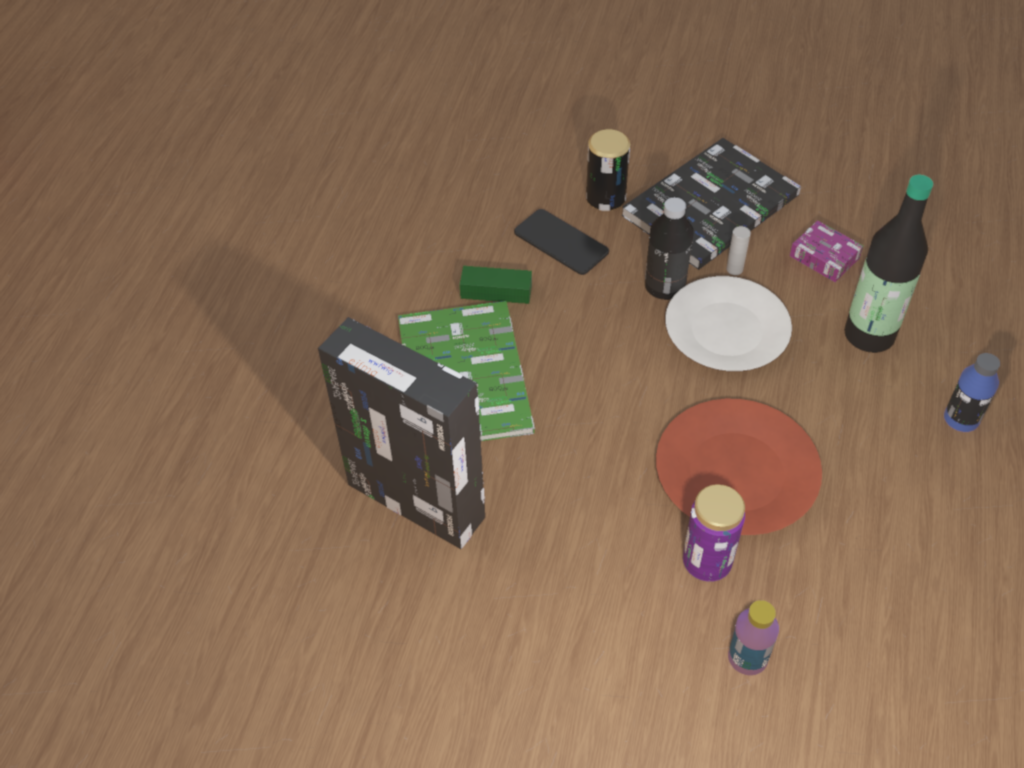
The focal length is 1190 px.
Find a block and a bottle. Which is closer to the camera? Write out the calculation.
Block: pixel (496, 284), depth ≈ 181.0 cm
Bottle: pixel (753, 638), depth ≈ 138.5 cm
Compare the depths: 138.5 < 181.0
Answer: bottle
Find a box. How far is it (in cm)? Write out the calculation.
Pixel: (826, 251)
Edge pixels: (800, 236), (851, 265)
Size in pixels = √((851 - 800)² + (265 - 236)²) = 59 px
Actual size ≈ 9.2 cm
Depth = focal length × actual size / size in pixels = 1190 × 9.2 / 59 = 185.6 cm
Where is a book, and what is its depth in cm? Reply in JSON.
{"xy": [716, 197], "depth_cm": 194.0}
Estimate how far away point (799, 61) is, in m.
2.186
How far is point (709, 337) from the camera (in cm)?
177.8
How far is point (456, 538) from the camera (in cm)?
154.8
